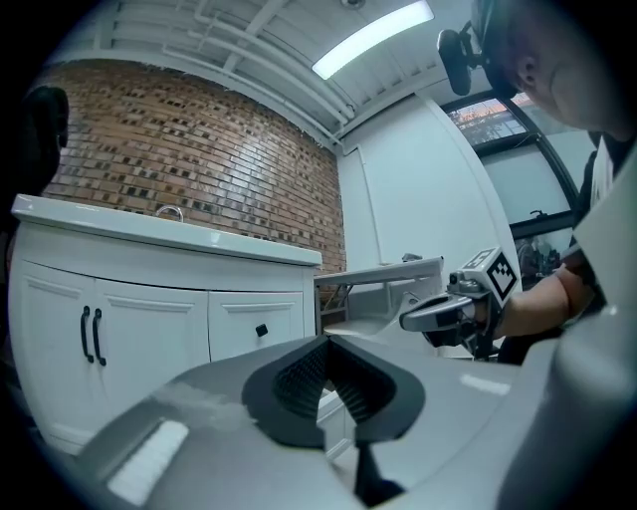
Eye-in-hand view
So how far away from us is the spot at pixel (195, 303) in this picture, in cm? Answer in JSON. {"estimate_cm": 29.1}
Tell me the distance between the spot at pixel (195, 303) and the spot at pixel (438, 333). [cm] Answer in JSON. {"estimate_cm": 50.3}
Work out whether the spot at pixel (351, 129) or the spot at pixel (438, 333) is the more distant one. Answer in JSON. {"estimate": "spot at pixel (351, 129)"}
Could you check which is nearer to the camera, the spot at pixel (445, 174) or the spot at pixel (192, 262)? Answer in JSON. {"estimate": "spot at pixel (192, 262)"}
What's the length of the vector from the spot at pixel (351, 129) to the spot at pixel (445, 174), in cm? Answer in JSON. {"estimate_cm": 138.3}
Is the spot at pixel (364, 192) at less than 210 cm from the camera? Answer in JSON. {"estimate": true}
Depth estimate for the spot at pixel (271, 147), please. [cm] Answer in JSON. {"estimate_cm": 108.3}
